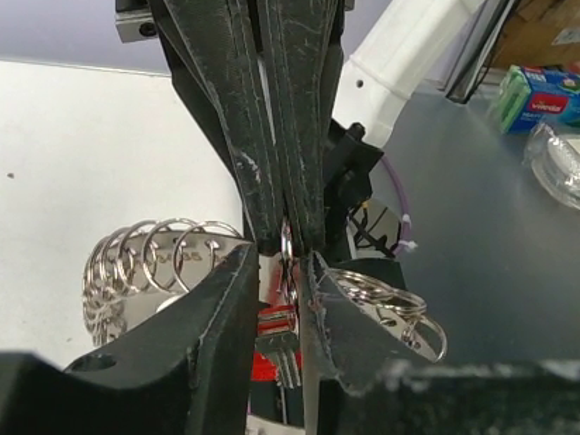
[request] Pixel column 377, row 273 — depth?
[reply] About 55.6 centimeters.
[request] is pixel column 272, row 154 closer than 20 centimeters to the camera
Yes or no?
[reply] Yes.
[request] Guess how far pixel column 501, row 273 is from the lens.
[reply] About 59.6 centimeters.
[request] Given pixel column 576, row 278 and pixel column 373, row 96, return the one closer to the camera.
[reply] Pixel column 373, row 96.
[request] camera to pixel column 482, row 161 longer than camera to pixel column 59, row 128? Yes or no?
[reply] Yes.
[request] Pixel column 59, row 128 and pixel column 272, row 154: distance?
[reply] About 54.6 centimeters.
